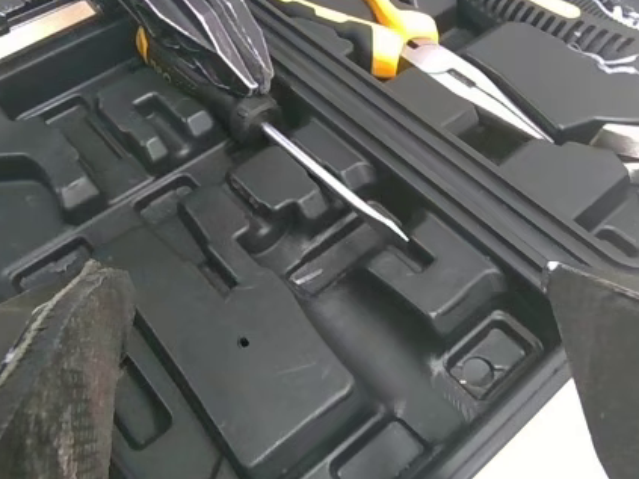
What's the camera depth reading for point column 618, row 225? Reply in plain English.
Answer:
Estimated at 7.9 in.
What depth would a depth sensor at the camera report for point column 378, row 73? Reply in plain English.
Answer:
I'd estimate 9.5 in.
Quick one: depth of point column 334, row 289? Reply in plain English.
Answer:
7.5 in, roughly.
From where the camera stands, is point column 314, row 222 or point column 82, row 363 closer? Reply in plain English.
Answer:
Point column 82, row 363 is in front.
Where along the depth axis is point column 328, row 302, counting from the camera? Reply in plain English.
Answer:
Somewhere near 7.3 in.
